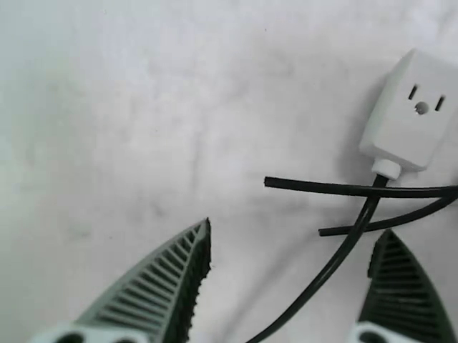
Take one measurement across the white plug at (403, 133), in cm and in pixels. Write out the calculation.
Real span: about 4.8 cm
Edge pixels: (384, 175), (438, 58)
Apparent span = sqrt((438 - 384)^2 + (175 - 58)^2) = 129 px
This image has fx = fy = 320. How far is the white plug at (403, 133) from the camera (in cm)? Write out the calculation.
Distance from the camera = focal length * real span / apparent span = 320 * 4.8 / 129 = 11.9 cm
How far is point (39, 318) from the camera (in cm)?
15.9
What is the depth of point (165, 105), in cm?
15.5
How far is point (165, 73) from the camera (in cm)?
15.5
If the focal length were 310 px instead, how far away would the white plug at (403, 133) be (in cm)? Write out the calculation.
Distance from the camera = focal length * real span / apparent span = 310 * 4.8 / 129 = 11.5 cm
